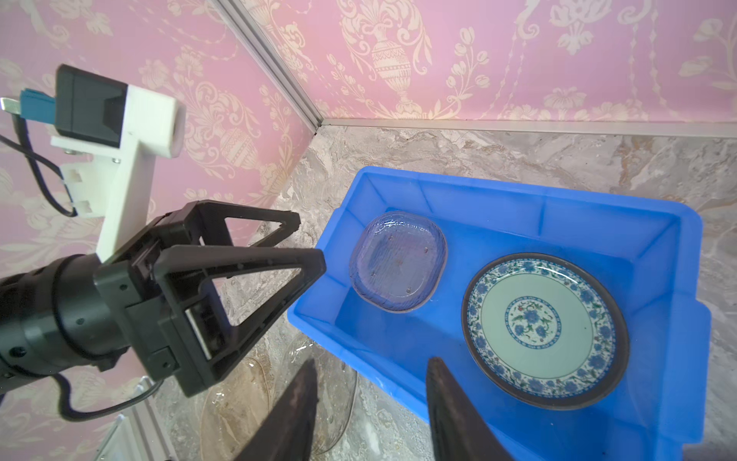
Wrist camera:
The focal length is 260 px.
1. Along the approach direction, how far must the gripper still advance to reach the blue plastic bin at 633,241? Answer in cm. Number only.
16.7
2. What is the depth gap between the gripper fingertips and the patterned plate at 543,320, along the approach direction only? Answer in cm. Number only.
15.3
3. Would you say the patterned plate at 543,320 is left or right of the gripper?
right
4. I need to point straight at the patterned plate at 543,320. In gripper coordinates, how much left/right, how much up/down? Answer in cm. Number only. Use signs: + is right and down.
[19.4, 12.9]
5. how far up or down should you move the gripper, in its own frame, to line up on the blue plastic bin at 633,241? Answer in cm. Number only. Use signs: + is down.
4.2
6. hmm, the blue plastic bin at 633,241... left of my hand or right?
right
